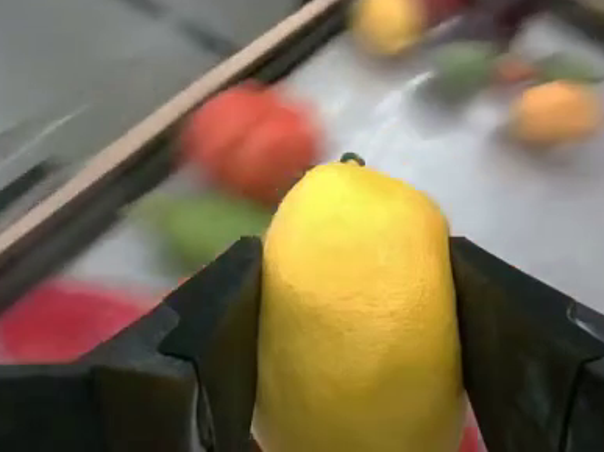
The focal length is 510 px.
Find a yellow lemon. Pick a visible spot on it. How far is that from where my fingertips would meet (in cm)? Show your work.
Where the fingertips would meet: pixel (354, 264), depth ≈ 11.0 cm
Yellow lemon: pixel (387, 10), depth ≈ 43.1 cm
Ahead = object depth - fingertip depth = 43.1 - 11.0 = 32.1 cm
Right of the fingertips ≈ 5.8 cm
Down from the fingertips ≈ -16.1 cm
Total distance = sqrt(ahead^2 + right^2 + down^2) = sqrt(32.1^2 + 5.8^2 + (-16.1)^2) = 36.4 cm
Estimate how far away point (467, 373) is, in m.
0.091
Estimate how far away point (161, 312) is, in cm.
7.1
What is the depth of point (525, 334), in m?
0.071
